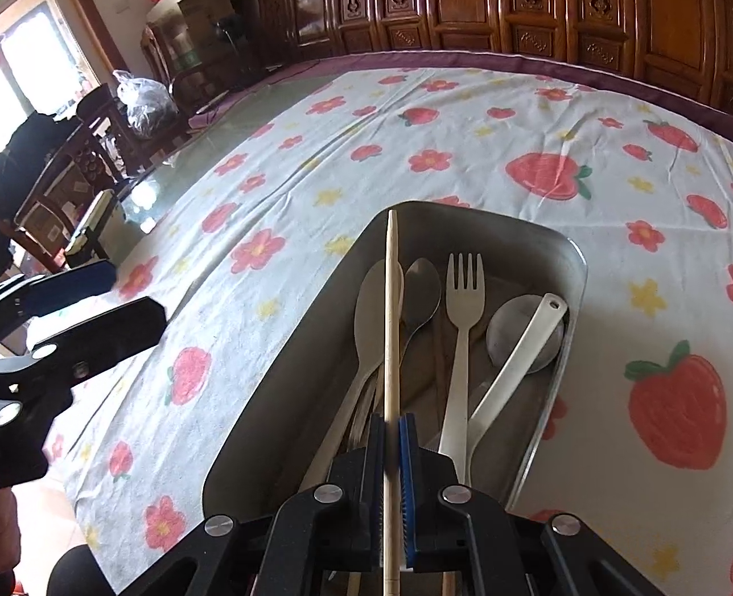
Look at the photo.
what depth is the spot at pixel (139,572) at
Estimated at 0.152 meters.
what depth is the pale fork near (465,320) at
Estimated at 0.202 meters.
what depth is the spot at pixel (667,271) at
Estimated at 0.186 meters.
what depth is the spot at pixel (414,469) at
Estimated at 0.085 meters.
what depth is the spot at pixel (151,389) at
Estimated at 0.248 meters.
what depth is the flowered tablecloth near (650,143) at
Estimated at 0.280 meters.
